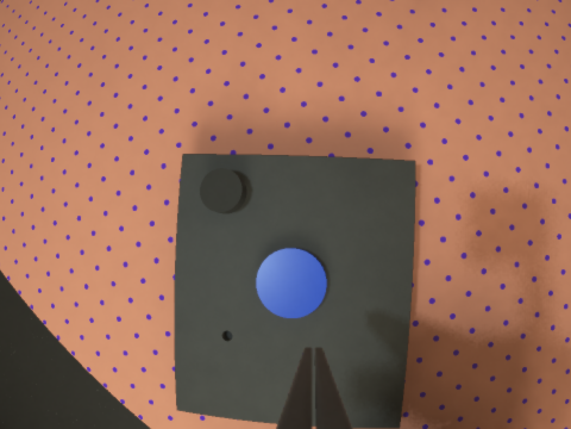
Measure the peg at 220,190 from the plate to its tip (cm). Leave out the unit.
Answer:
1.3
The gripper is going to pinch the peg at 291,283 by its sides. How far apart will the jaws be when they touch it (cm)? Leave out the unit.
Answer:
4.1
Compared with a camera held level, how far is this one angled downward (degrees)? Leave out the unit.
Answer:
82
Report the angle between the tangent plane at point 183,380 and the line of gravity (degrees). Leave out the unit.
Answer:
90
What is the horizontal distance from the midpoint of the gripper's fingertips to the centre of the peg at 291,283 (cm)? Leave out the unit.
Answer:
2.5
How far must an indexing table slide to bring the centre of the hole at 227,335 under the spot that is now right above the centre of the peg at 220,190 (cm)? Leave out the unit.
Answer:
8.9
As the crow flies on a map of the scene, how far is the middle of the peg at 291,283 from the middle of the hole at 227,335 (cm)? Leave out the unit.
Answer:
5.3
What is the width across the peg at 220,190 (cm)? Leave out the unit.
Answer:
2.6
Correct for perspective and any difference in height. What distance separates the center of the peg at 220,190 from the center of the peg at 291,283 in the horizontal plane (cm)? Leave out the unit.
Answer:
6.8
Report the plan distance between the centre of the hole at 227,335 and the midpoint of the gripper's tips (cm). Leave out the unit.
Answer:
6.0
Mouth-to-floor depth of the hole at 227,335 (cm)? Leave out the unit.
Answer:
0.6
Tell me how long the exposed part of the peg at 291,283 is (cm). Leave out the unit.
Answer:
0.6
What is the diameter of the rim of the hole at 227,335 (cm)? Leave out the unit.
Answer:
0.7
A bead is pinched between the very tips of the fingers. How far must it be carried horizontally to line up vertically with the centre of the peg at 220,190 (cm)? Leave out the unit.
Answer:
9.3
